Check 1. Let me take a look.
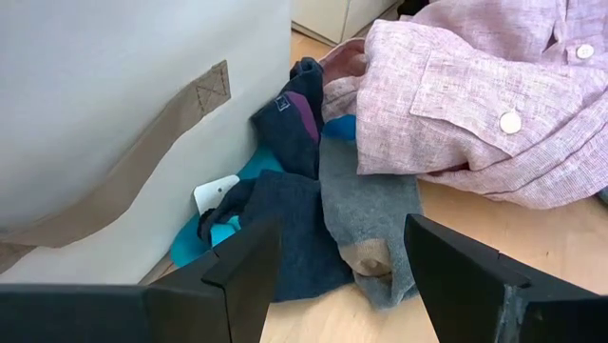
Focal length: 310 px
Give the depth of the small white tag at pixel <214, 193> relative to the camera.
approx. 0.220 m
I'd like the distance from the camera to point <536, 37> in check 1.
approx. 0.295 m
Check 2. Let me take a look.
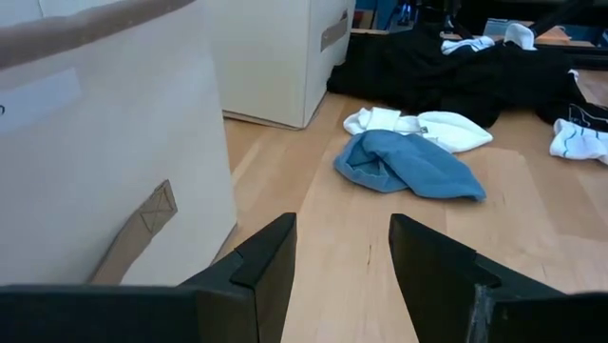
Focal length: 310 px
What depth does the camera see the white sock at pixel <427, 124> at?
approx. 0.401 m
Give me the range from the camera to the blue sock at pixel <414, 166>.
approx. 0.332 m
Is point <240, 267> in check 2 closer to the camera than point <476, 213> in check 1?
yes
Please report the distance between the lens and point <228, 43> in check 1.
approx. 0.170 m
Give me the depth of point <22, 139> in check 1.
approx. 0.104 m
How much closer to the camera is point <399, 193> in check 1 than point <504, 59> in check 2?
0.236 m
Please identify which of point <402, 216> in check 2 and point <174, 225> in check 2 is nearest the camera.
point <402, 216> in check 2
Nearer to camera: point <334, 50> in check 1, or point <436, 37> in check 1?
point <436, 37> in check 1
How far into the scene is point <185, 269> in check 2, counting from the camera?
approx. 0.223 m
